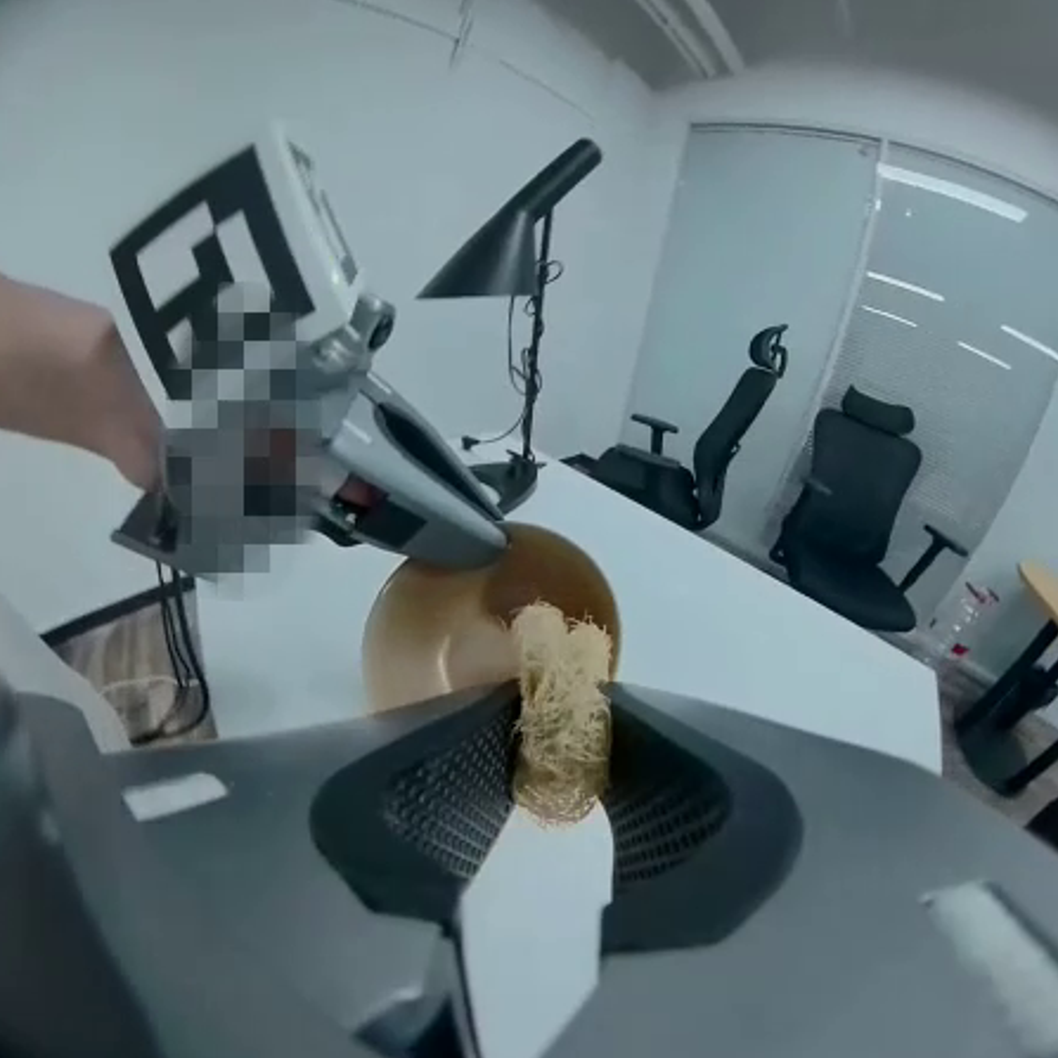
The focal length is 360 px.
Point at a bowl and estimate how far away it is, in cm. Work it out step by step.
Position in the image: (436, 628)
Edges: (364, 629), (612, 592)
Size in the image = sqrt((612 - 364)**2 + (629 - 592)**2) = 251 px
Real size ~ 12.1 cm
Distance = focal length * real size / size in the image = 360 * 12.1 / 251 = 17.4 cm
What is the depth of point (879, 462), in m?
1.22
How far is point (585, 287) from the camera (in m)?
1.66
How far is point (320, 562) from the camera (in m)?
0.35
